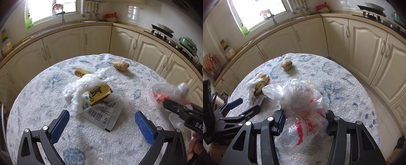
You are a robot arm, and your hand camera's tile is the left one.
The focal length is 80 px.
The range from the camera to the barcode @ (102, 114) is 13.1 centimetres.
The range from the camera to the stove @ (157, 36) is 55.9 centimetres.
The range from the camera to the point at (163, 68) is 65.2 centimetres.
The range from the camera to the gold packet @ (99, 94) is 12.9 centimetres.
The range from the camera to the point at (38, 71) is 57.0 centimetres.
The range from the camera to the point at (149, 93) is 16.7 centimetres.
